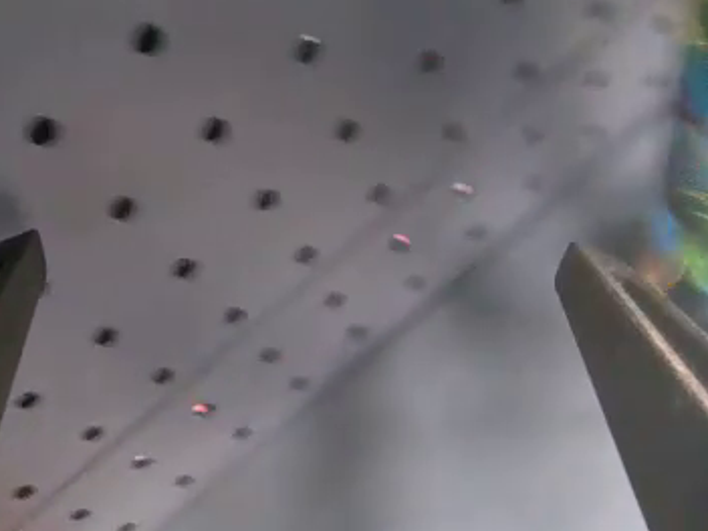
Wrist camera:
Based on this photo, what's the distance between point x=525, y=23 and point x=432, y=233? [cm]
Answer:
6.1
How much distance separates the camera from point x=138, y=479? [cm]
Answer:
19.5
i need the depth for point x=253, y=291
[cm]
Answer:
17.4
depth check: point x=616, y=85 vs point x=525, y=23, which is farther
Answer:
point x=616, y=85
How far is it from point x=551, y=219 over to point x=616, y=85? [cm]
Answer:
4.6
